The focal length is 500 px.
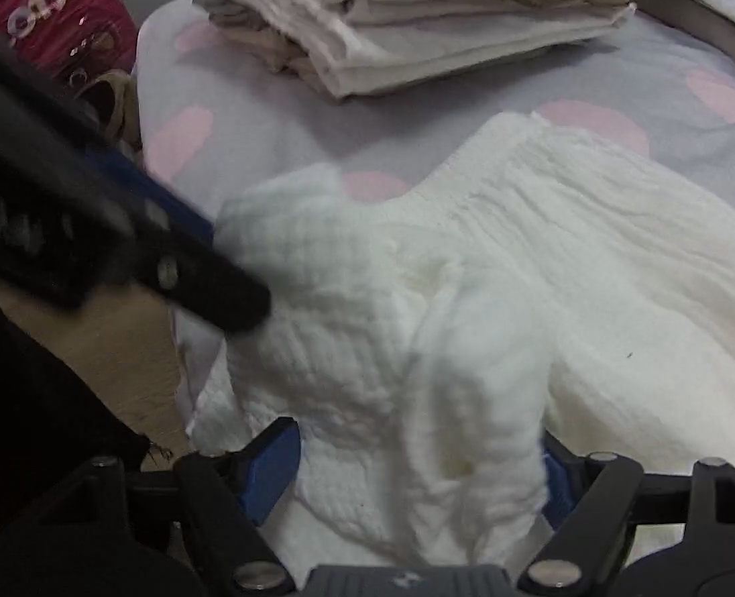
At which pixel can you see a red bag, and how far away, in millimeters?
(55, 6), 858 millimeters

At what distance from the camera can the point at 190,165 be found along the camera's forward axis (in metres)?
0.322

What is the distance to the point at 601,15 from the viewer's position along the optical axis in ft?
0.994

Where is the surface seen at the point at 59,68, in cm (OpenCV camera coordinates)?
(-74.3, -54.3, 94.3)

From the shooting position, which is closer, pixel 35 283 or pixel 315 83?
pixel 35 283

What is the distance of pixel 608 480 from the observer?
0.079 meters

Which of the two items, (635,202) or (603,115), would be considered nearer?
(635,202)

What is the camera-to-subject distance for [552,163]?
213mm

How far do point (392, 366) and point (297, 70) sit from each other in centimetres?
30.6

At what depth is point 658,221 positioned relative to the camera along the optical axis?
0.609ft

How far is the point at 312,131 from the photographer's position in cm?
31.8

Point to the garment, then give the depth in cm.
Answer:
(651, 275), 17.5 cm

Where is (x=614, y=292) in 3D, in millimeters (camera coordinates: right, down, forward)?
(93, -3, 174)

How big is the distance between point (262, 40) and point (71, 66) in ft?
3.048

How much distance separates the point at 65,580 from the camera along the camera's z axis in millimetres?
50

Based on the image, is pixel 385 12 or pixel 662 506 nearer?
pixel 662 506

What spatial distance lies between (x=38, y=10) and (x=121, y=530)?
4.158ft

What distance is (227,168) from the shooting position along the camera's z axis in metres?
0.311

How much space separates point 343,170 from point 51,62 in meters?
1.086
